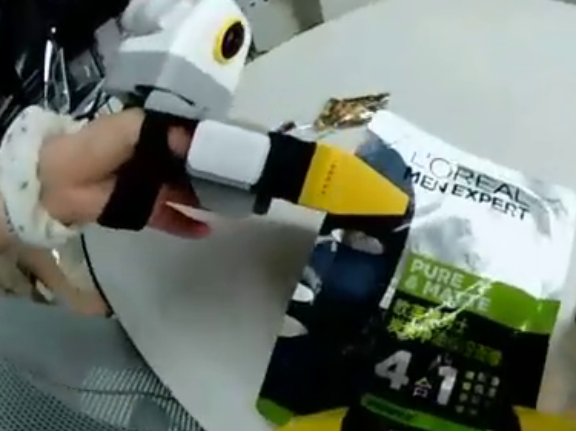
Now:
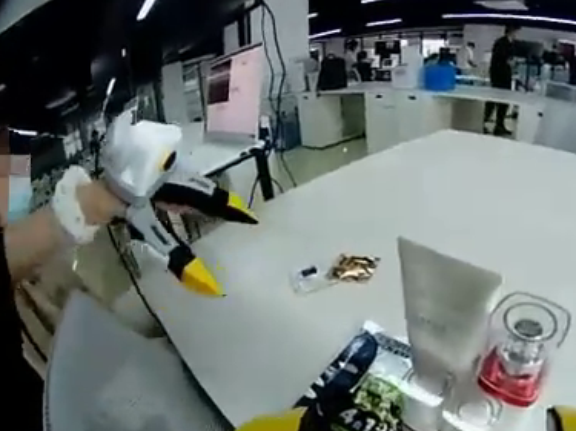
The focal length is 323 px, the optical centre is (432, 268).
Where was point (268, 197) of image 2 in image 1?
hidden
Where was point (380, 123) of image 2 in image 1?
[337, 12]
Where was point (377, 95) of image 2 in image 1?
out of view
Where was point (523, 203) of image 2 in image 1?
[550, 37]
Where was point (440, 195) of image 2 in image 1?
[444, 32]
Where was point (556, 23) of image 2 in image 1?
out of view
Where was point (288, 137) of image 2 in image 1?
hidden
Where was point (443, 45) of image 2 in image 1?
out of view
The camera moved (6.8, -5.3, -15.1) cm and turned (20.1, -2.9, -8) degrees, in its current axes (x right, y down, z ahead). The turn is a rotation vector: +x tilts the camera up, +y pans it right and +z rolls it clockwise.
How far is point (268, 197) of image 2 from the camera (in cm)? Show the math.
Match in image 1: hidden, so can't triangulate
Depth by eye ≈ 83.3 cm
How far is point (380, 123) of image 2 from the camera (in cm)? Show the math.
Match in image 1: (337, 12)
Lens distortion: too large to triangulate
Depth by eye ≈ 286.4 cm
